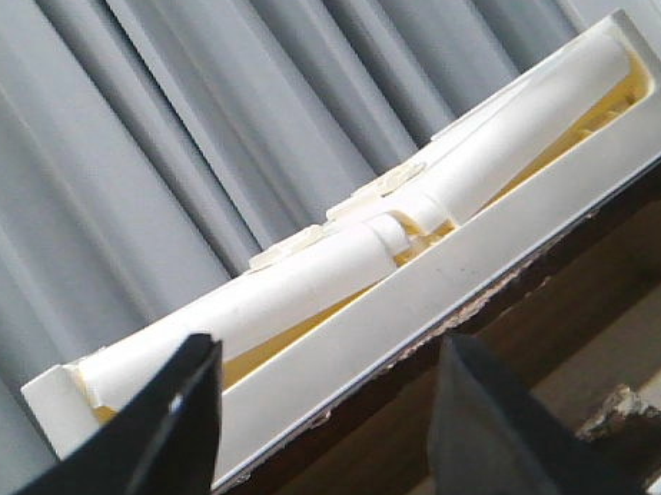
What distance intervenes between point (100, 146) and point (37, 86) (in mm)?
100

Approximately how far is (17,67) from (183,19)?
20.2 centimetres

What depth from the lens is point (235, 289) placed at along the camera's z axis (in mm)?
303

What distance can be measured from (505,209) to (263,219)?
1.740 ft

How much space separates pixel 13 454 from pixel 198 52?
1.612ft

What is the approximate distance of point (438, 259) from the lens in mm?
310

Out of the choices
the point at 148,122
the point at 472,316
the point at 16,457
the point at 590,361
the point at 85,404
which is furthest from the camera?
the point at 148,122

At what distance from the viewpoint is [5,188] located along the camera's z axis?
2.494 ft

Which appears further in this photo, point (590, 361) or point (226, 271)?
point (226, 271)

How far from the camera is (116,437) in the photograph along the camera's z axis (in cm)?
8.2

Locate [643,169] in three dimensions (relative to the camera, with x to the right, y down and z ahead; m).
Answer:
(0.149, -0.037, 0.337)

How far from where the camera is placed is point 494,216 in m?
0.318

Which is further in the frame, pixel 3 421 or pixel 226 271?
pixel 226 271

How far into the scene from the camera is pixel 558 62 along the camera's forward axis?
1.162ft

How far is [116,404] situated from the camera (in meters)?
0.274

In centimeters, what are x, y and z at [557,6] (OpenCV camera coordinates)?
(32.7, -34.7, 99.6)

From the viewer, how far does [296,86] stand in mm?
850

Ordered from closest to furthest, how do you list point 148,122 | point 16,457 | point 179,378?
point 179,378
point 16,457
point 148,122

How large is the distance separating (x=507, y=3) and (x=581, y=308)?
705mm

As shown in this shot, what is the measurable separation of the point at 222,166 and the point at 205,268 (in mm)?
119

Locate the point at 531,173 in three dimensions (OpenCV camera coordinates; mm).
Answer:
(94, -35, 330)

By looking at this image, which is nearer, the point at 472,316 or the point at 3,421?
the point at 472,316

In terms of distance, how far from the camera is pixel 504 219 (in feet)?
1.046
